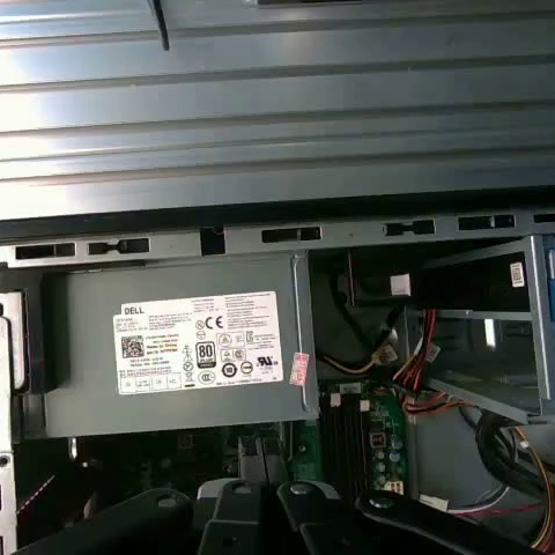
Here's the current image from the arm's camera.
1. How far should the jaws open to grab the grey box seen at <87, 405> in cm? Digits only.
7.8
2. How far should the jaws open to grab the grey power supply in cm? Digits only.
7.8
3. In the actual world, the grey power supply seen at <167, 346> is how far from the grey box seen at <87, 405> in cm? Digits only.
4.6
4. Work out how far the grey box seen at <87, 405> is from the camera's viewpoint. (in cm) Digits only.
21.3
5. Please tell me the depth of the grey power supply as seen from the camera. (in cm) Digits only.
21.5
